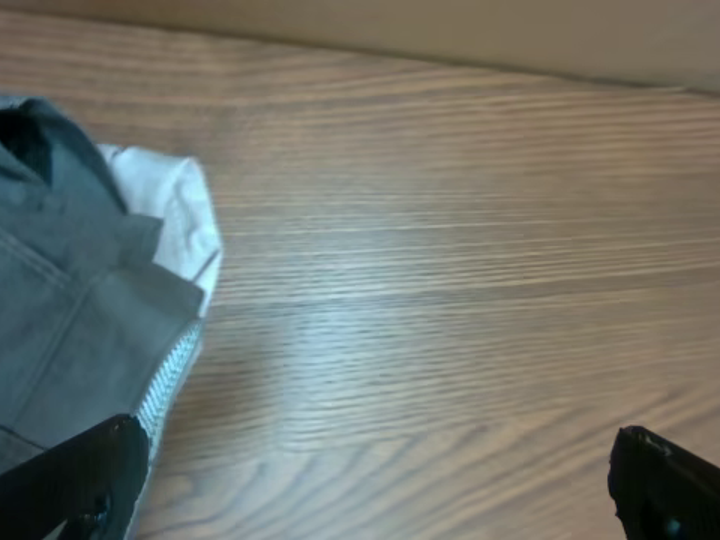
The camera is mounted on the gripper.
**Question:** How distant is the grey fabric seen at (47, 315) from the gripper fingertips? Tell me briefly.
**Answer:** 5.2 inches, roughly.

